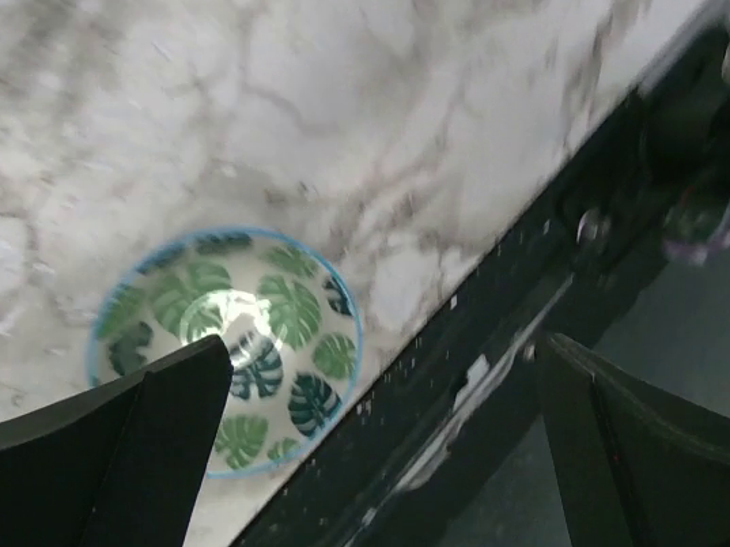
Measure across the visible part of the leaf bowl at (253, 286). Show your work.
Real size: about 12.0 cm
Edges: (136, 266), (334, 419)
Apparent size = sqrt((334 - 136)^2 + (419 - 266)^2) = 250 px
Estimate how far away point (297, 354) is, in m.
0.302
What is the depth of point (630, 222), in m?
0.398
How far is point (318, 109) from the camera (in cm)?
29.6
